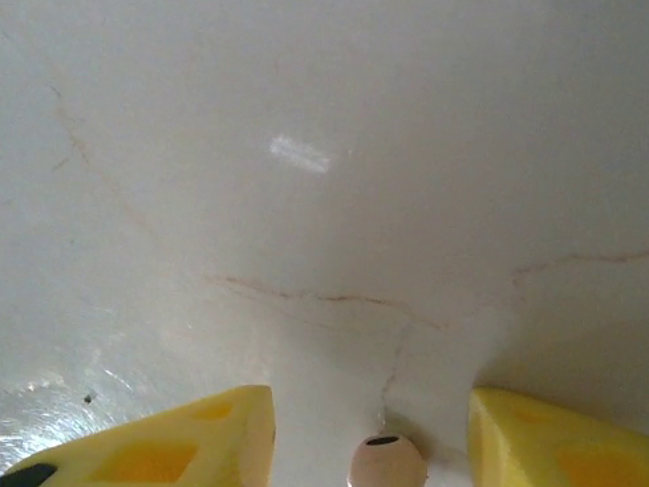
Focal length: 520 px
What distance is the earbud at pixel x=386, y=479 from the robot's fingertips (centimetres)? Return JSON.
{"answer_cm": 1.5}
